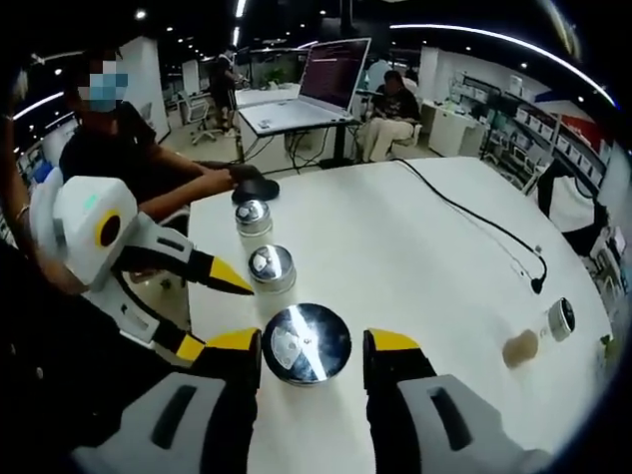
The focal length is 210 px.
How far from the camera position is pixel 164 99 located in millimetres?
3191

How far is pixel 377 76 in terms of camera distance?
2720mm

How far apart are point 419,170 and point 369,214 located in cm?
31.5

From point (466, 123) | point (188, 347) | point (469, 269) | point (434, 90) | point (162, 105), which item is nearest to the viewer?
point (188, 347)

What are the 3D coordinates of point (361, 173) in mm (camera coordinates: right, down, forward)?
(119, -165, 515)

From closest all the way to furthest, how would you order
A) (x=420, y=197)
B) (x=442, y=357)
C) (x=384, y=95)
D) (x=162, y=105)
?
(x=442, y=357) → (x=420, y=197) → (x=384, y=95) → (x=162, y=105)

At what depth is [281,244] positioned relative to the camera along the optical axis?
33.2 cm

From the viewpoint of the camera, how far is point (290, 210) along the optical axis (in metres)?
0.396

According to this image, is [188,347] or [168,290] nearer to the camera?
[188,347]

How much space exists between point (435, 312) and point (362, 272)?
125 millimetres

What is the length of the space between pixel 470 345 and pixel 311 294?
0.245 m

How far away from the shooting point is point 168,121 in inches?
137.92

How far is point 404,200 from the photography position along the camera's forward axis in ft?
1.438

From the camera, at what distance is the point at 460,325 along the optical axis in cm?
22.8

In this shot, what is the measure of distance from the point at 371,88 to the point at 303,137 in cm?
194.7

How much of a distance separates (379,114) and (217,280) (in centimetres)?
221.4

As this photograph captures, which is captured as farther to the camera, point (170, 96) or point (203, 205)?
point (170, 96)

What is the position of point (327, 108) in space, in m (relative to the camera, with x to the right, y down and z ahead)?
(0.038, -0.389, 0.548)

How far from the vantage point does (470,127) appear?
2370 mm

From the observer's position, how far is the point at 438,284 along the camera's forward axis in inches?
11.01

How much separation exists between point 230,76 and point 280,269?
3.597 m

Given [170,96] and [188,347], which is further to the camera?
[170,96]

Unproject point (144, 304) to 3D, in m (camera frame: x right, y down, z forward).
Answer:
(-0.134, 0.054, 0.117)
